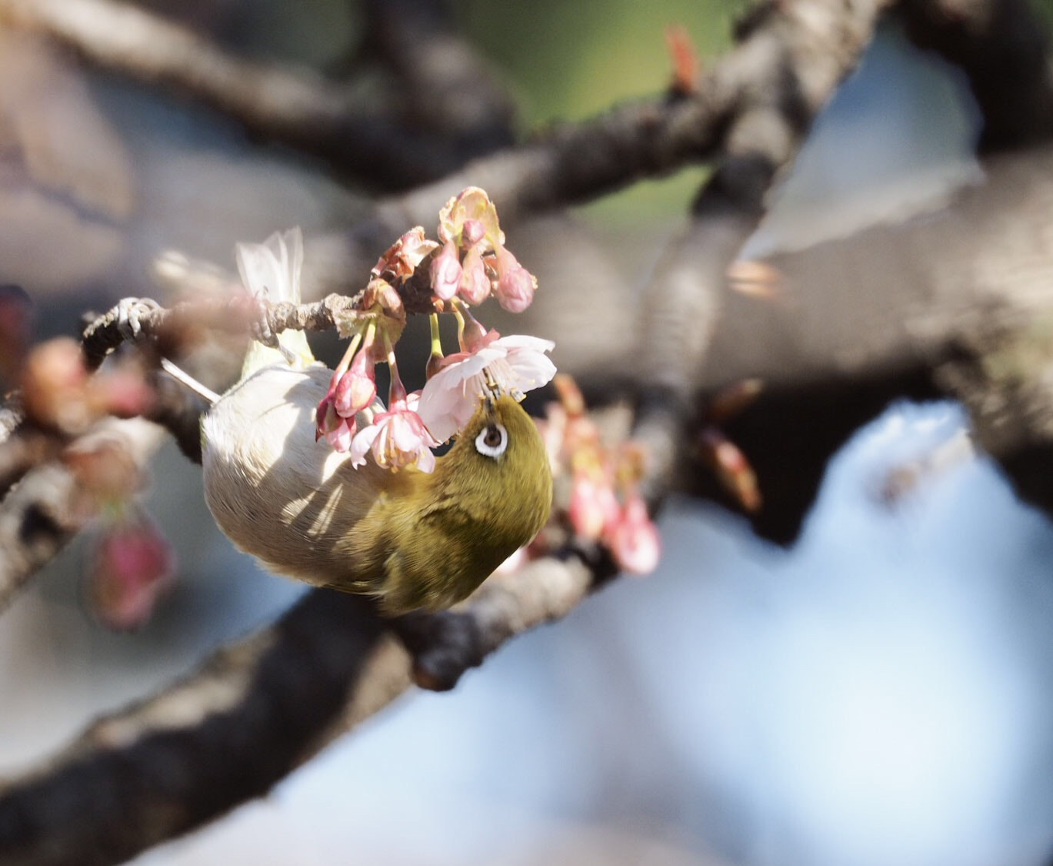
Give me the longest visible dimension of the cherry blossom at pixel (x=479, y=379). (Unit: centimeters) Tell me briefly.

Around 2.6 cm, longest side.

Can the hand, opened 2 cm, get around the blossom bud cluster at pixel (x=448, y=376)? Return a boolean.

false

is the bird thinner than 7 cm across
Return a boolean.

true

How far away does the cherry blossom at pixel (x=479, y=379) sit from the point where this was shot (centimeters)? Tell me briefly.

Depth: 28.6 cm.

